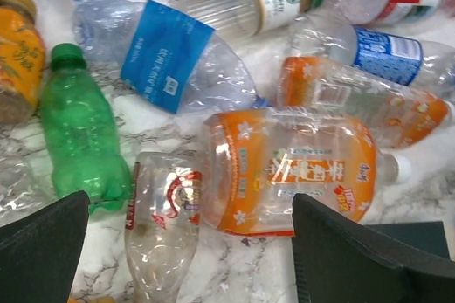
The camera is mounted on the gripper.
Going left to right through the image, is the white cap at (403, 164) the first of the green bottle at (77, 116) and the white cap at (403, 164) you would count?
A. no
B. yes
Answer:
A.
Approaching the green bottle at (77, 116) to sweep it over to the white cap at (403, 164): come at it from the left or right, in camera terms?
A. left
B. right
Answer:
A.
